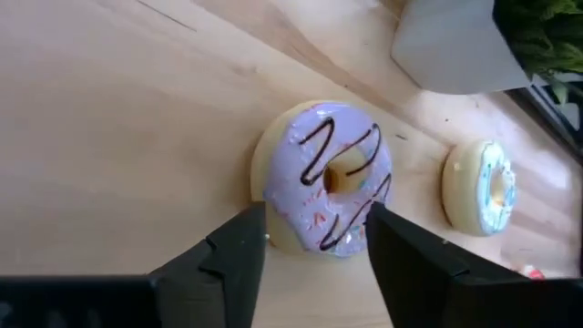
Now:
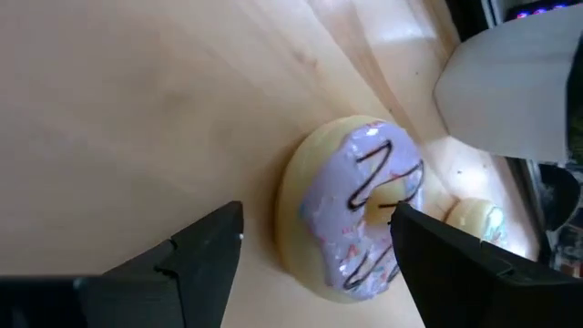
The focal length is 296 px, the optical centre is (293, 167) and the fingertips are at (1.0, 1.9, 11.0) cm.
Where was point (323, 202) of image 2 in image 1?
[279, 184]
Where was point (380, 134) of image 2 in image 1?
[320, 114]
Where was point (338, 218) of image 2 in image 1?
[296, 193]
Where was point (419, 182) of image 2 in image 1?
[377, 144]
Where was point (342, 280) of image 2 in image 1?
[317, 243]
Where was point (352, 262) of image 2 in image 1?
[323, 227]
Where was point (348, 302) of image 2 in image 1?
[332, 261]
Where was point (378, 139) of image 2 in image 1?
[318, 120]
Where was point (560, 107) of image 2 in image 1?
[498, 37]
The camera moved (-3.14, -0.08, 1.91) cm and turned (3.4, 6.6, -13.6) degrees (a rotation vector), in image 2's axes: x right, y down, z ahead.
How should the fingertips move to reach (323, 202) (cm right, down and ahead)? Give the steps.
In image 1: (279, 184)
Lens distortion: small
With the camera's turn undone = (279, 184) rotated by (-3.4, -6.6, 13.6) degrees = (239, 194)
Disparity in x = 239 - 323 = -84 px
Pixels from centre = 239 - 293 = -54 px
Depth = (focal length * move right - pixels from centre * move ahead) / disparity = (296 * (-3.14) - (-54) * 1.91) / (-84) = (-929.44 - (-103.14)) / (-84) = -826.3 / (-84) = 9.8 cm
Right of the camera = (x - centre x) * depth / focal length = (323 - 293) * 9.8 / 296 = 1.0 cm
Down from the camera = (y - centre y) * depth / focal length = (202 - 167) * 9.8 / 296 = 1.2 cm
Offset = (right, down, depth) - fingertips = (1.0, 1.2, 9.8) - (1.0, 1.9, 11.0) = (0.0, -0.7, -1.2) cm
Is that point where the fingertips would close? maybe
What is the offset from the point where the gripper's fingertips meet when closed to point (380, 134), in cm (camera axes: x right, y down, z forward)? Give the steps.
In image 1: (320, 114)
Lens distortion: small
With the camera's turn undone = (320, 114) rotated by (-3.4, -6.6, 13.6) degrees = (296, 136)
Disparity in x = 296 - 380 = -84 px
Pixels from centre = 296 - 293 = 3 px
Depth = (focal length * move right - pixels from centre * move ahead) / disparity = (296 * (-3.14) - 3 * 1.91) / (-84) = (-929.44 - 5.73) / (-84) = -935.17 / (-84) = 11.1 cm
Right of the camera = (x - centre x) * depth / focal length = (380 - 293) * 11.1 / 296 = 3.3 cm
Down from the camera = (y - centre y) * depth / focal length = (134 - 167) * 11.1 / 296 = -1.2 cm
Offset = (right, down, depth) - fingertips = (3.3, -1.2, 11.1) - (1.0, 1.9, 11.0) = (2.3, -3.1, 0.1) cm
Is that point where the fingertips would close? no
